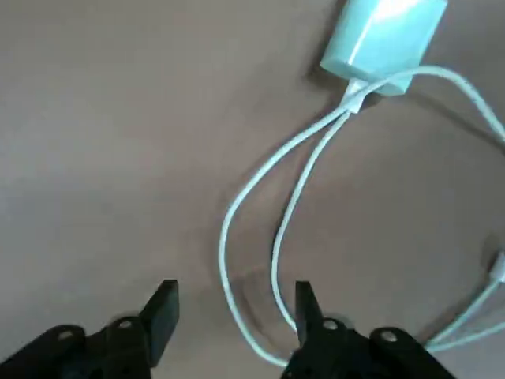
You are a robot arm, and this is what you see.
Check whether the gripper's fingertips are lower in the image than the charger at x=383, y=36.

Yes.

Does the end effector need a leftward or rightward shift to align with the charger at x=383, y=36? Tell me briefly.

To center on the charger at x=383, y=36, the arm must translate right.

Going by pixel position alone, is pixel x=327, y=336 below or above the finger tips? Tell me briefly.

Pixel x=327, y=336 appears below the finger tips in the camera image.

